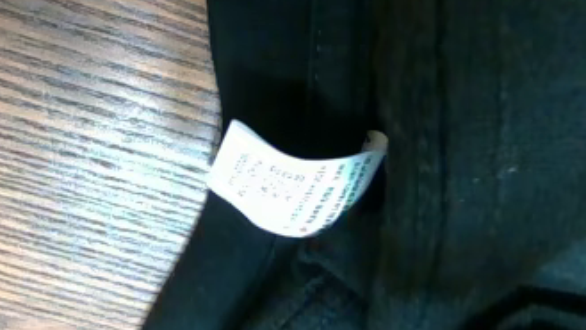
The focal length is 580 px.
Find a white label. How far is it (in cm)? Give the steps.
Pixel: (293, 193)
Edges: (209, 173), (365, 187)
Span in pixels = sqrt((365 - 209)**2 + (187 - 173)**2) = 157 px
Real span ~ 3.1 cm
Depth = focal length * real span / span in pixels = 580 * 3.1 / 157 = 11.5 cm
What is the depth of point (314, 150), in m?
0.112
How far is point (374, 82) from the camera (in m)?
0.104
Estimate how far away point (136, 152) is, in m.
0.122
